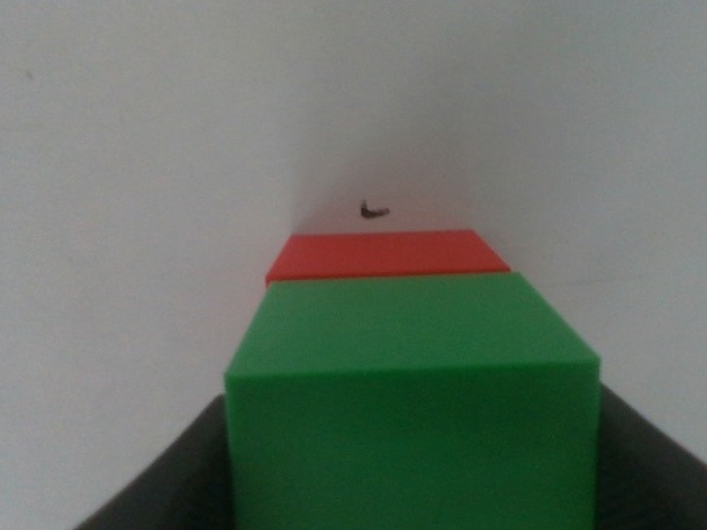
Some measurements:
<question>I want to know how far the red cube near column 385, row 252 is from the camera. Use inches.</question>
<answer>6.2 in from the camera.</answer>
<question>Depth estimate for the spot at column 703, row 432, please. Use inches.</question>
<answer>7.4 in from the camera.</answer>
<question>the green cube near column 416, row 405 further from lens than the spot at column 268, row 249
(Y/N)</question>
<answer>N</answer>
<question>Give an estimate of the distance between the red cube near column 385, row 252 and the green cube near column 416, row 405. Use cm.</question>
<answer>About 7.0 cm apart.</answer>
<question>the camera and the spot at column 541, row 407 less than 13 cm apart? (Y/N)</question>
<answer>Y</answer>
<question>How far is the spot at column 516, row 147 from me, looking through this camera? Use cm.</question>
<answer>Roughly 17.5 cm from the viewpoint.</answer>
